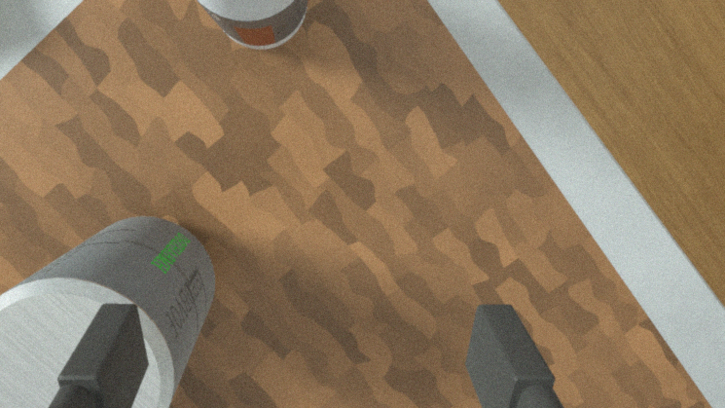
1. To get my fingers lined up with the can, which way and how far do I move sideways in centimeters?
Left: 8.3 centimeters.
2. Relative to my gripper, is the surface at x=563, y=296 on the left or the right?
Right.
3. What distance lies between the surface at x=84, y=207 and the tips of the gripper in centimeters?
21.0 centimeters.
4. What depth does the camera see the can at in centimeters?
16.9 centimeters.
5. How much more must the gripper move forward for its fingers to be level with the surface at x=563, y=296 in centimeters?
15.9 centimeters.
